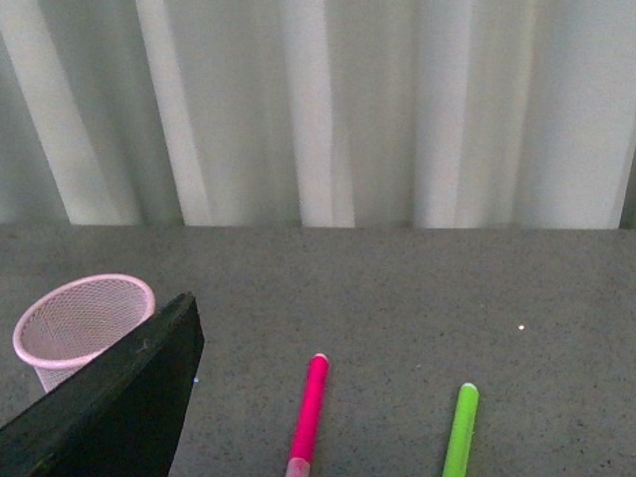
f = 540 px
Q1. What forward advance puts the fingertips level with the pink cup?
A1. 9.2 inches

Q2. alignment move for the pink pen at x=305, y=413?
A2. left 2.3 inches; down 11.0 inches

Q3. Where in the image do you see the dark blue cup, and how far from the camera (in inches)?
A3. I don't see the dark blue cup anywhere in the frame.

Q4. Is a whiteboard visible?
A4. no

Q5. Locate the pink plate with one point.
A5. I can't spot any pink plate.

